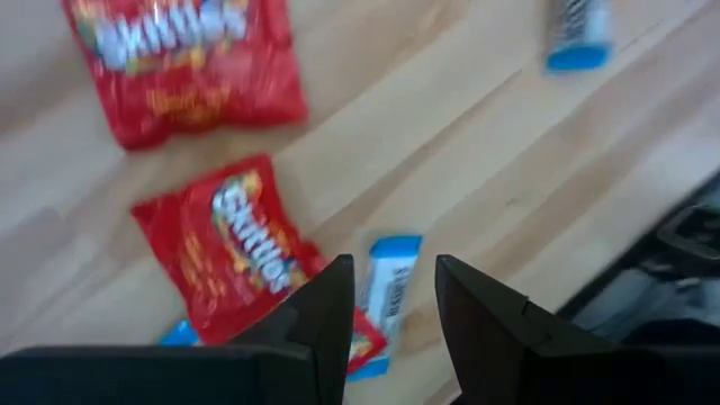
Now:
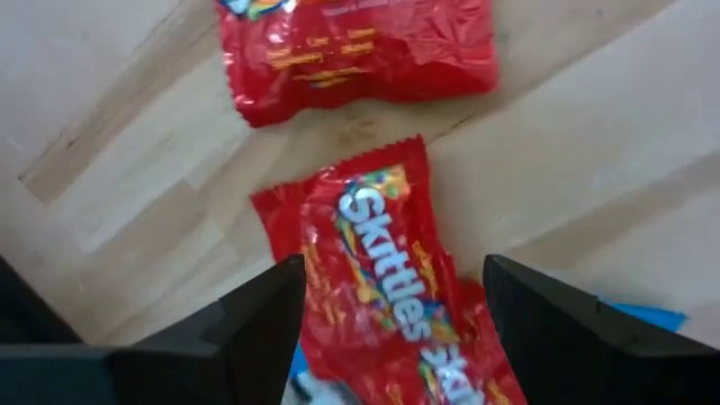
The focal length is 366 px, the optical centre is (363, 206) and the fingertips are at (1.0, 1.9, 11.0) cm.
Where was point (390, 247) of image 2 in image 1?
[254, 228]
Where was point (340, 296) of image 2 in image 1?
[220, 272]
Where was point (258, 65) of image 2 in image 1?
[133, 106]
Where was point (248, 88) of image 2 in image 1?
[124, 121]
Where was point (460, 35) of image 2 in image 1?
[281, 87]
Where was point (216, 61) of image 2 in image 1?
[87, 101]
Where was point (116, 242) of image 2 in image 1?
out of view
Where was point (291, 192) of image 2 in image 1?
[169, 200]
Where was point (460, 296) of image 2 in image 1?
[305, 252]
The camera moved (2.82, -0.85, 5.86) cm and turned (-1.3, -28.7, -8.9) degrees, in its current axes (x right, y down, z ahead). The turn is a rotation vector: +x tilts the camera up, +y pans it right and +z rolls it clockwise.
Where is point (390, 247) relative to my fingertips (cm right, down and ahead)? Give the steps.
In image 1: (254, 228)
Lens distortion: small
With the camera's turn undone = (254, 228) rotated by (1.3, 28.7, 8.9) degrees = (439, 217)
Parallax in x = 439 - 390 = 49 px
Pixels from centre = 439 - 363 = 76 px
Depth = (focal length * move right - pixels from centre * move ahead) / parallax = (366 * 2.82 - 76 * 5.86) / 49 = (1032.12 - 445.36) / 49 = 586.76 / 49 = 12.0 cm
Right of the camera = (x - centre x) * depth / focal length = (390 - 363) * 12.0 / 366 = 0.9 cm
Down from the camera = (y - centre y) * depth / focal length = (247 - 206) * 12.0 / 366 = 1.3 cm
From the fingertips = (right, down, depth) - fingertips = (0.9, 1.3, 12.0) - (1.0, 1.9, 11.0) = (-0.1, -0.6, 1.0) cm
Is that point where the fingertips would close? maybe
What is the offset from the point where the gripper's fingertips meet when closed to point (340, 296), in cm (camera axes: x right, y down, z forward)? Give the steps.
In image 1: (220, 272)
Lens distortion: small
With the camera's turn undone = (220, 272) rotated by (1.3, 28.7, 8.9) degrees = (403, 252)
Parallax in x = 403 - 340 = 63 px
Pixels from centre = 403 - 363 = 40 px
Depth = (focal length * move right - pixels from centre * move ahead) / parallax = (366 * 2.82 - 40 * 5.86) / 63 = (1032.12 - 234.4) / 63 = 797.72 / 63 = 12.7 cm
Right of the camera = (x - centre x) * depth / focal length = (340 - 363) * 12.7 / 366 = -0.8 cm
Down from the camera = (y - centre y) * depth / focal length = (296 - 206) * 12.7 / 366 = 3.1 cm
From the fingertips = (right, down, depth) - fingertips = (-0.8, 3.1, 12.7) - (1.0, 1.9, 11.0) = (-1.8, 1.2, 1.7) cm
Is that point where the fingertips would close? maybe
